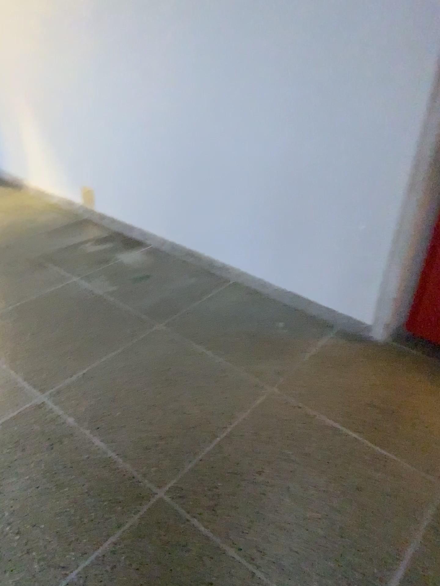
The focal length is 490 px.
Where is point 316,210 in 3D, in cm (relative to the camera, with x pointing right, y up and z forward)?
(48, 37, 238)

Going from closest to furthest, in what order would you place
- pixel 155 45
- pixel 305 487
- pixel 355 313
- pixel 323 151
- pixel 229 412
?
1. pixel 305 487
2. pixel 229 412
3. pixel 323 151
4. pixel 355 313
5. pixel 155 45

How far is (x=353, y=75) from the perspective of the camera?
2.02 metres

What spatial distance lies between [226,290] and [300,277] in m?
0.43

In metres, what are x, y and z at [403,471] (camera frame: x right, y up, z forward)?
(0.66, -0.67, 1.75)

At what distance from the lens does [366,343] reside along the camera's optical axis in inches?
94.6

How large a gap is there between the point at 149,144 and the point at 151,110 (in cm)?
20

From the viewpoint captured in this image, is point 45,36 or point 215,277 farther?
point 45,36

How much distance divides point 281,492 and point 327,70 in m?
1.70

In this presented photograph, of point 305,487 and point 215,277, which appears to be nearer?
point 305,487

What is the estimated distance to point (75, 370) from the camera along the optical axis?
214 cm

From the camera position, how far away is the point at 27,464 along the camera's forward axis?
5.60 feet

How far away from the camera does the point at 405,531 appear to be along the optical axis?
155 centimetres

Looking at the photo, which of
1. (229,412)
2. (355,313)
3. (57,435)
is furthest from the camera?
(355,313)

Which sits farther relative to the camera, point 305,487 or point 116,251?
point 116,251

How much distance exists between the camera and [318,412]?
6.52ft

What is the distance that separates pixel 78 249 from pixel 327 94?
1.84 meters

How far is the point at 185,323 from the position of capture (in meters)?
2.49

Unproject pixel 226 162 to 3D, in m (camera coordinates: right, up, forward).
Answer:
(0.04, 0.67, 2.61)

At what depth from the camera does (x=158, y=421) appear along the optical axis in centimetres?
191

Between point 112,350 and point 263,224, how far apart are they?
40.7 inches

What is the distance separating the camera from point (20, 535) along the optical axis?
4.89 feet

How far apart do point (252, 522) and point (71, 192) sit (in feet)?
9.22
